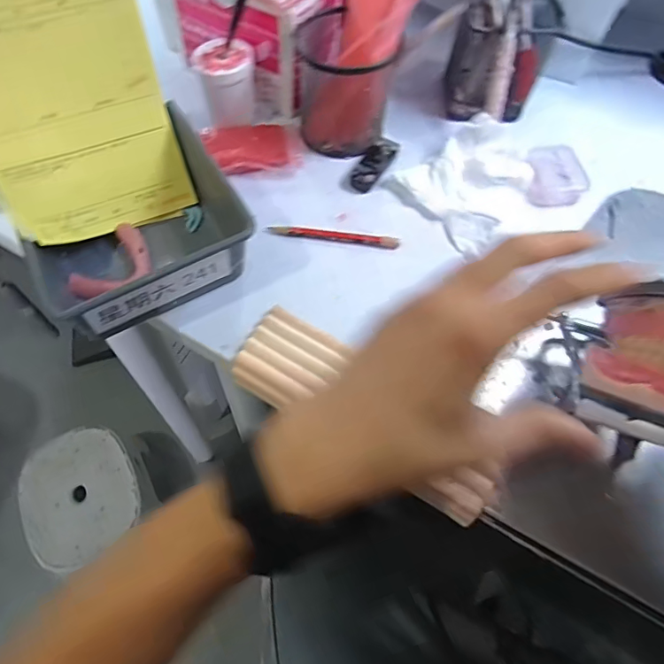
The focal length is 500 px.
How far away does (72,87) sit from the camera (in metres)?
0.356

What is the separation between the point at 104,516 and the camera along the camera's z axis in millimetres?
887

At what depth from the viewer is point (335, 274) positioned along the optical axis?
0.417m

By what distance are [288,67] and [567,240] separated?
1.051ft

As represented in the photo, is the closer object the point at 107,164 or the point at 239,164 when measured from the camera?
the point at 107,164

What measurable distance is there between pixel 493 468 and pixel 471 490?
20 mm

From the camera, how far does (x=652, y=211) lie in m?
0.451

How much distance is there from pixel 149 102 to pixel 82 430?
2.597 ft

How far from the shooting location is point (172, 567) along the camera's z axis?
26.1cm

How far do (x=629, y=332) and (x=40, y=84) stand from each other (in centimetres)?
43.1

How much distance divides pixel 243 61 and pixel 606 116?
1.313 ft

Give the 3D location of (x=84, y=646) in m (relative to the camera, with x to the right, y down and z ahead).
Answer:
(-0.117, 0.146, 0.227)

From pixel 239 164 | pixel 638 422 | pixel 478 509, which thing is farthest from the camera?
pixel 239 164

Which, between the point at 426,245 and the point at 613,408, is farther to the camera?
the point at 426,245

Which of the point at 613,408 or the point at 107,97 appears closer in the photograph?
the point at 613,408

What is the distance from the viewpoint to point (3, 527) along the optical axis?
1121 mm

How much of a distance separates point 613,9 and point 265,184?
373 millimetres

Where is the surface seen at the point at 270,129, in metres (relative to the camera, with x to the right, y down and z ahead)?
(-0.064, -0.203, 0.475)

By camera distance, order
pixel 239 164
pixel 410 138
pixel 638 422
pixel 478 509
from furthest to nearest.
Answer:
1. pixel 410 138
2. pixel 239 164
3. pixel 478 509
4. pixel 638 422

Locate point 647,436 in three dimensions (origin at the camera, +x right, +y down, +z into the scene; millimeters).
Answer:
(151, 49, 272)

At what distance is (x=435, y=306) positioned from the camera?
0.226 m

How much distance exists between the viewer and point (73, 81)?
0.354 metres

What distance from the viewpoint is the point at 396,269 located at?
42.1 cm
